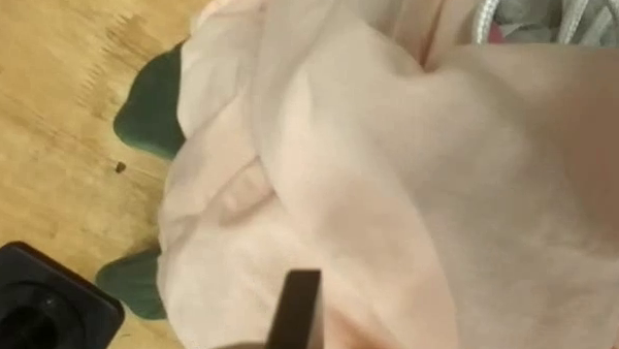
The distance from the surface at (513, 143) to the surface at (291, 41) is 8.5 cm.
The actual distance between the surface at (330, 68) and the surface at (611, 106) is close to 8.1 cm.
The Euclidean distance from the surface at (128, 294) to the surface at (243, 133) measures 14.1 cm.
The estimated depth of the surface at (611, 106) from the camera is 21.0 cm.
